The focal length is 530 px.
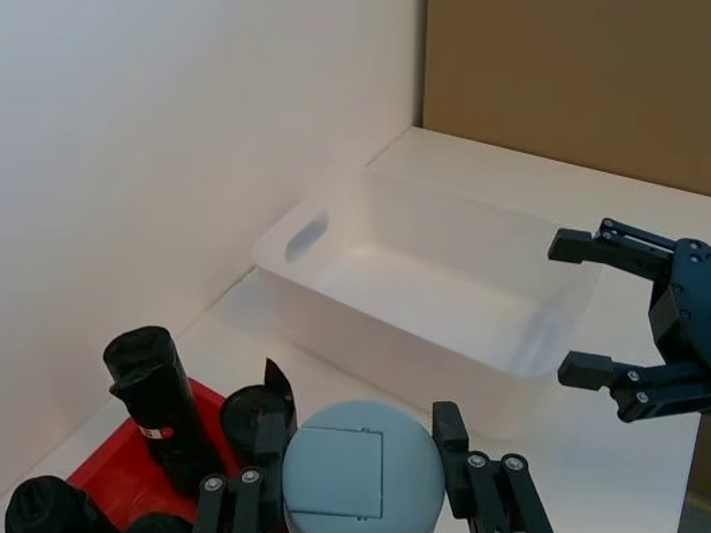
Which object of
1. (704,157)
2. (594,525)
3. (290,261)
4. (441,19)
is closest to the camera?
(594,525)

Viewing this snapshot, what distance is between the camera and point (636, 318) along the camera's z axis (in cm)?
58.6

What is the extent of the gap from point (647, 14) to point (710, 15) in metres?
0.066

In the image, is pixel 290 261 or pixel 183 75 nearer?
pixel 183 75

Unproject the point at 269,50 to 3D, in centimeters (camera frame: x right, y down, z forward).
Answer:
(-9.5, -23.9, 57.5)

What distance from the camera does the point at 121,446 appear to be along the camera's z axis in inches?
16.74

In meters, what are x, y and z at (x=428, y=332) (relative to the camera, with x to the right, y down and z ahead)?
(0.079, 0.072, 0.584)

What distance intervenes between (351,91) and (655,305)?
56.2 cm

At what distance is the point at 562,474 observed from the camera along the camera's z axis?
18.19 inches

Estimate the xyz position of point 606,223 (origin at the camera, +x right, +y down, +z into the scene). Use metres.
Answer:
(0.137, -0.024, 0.292)

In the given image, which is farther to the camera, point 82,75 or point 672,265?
point 82,75

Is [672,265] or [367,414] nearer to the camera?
[367,414]

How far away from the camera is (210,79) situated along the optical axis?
51.8cm

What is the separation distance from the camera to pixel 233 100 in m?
0.554

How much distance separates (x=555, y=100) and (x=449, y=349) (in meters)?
0.515

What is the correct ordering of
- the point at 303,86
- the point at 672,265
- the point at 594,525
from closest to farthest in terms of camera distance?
1. the point at 672,265
2. the point at 594,525
3. the point at 303,86

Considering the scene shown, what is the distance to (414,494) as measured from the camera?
0.523 ft

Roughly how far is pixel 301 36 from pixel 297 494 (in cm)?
56.9

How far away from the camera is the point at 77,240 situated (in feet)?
1.471

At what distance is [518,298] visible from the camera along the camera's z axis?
1.981 feet

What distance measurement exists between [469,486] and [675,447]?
0.421 m

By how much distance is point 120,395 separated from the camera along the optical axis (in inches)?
14.25

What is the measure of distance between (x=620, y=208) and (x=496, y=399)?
431 millimetres
